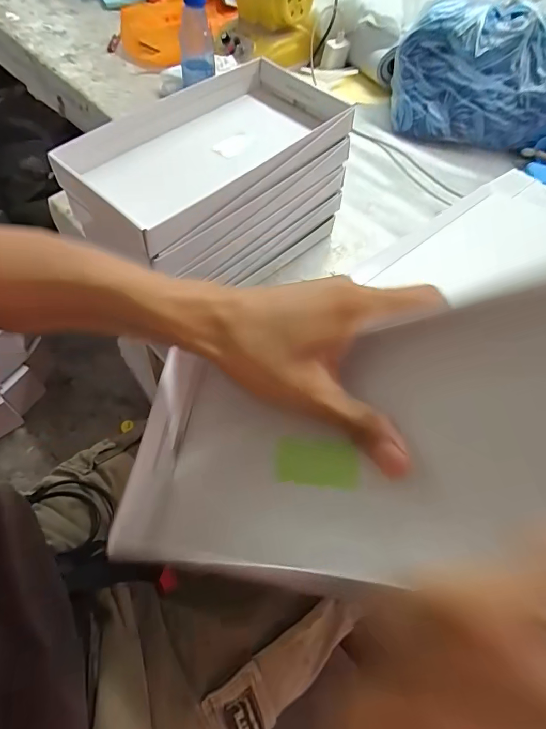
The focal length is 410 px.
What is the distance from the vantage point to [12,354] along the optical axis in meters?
1.02

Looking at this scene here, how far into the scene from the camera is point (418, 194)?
0.69 meters

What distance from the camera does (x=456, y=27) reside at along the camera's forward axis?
2.182 feet

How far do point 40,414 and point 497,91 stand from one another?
4.215 ft

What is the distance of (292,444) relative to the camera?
236 millimetres

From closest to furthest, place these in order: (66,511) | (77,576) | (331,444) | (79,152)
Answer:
(331,444) → (79,152) → (77,576) → (66,511)

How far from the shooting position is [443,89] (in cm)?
71.7

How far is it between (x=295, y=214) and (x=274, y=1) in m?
0.60

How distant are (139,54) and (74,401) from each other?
933 millimetres

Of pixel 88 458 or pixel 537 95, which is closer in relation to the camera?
pixel 88 458

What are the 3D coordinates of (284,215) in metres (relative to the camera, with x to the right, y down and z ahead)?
(0.013, -0.179, 0.488)

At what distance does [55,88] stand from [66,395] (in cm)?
78.5

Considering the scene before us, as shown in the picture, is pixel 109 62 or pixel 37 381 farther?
pixel 37 381

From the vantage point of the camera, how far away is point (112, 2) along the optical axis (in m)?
1.05

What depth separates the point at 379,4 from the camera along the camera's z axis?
0.83 metres

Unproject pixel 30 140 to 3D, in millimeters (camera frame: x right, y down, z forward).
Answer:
(-821, -758, 1337)

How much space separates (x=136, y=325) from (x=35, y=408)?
1.11 metres

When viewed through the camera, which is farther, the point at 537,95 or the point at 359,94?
the point at 359,94

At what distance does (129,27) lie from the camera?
943 millimetres

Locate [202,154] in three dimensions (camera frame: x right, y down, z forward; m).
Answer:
(-0.083, -0.244, 0.466)

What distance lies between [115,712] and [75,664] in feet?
0.18

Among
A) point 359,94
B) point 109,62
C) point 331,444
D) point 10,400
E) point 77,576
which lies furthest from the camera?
point 10,400

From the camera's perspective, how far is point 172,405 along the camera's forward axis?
29.7cm
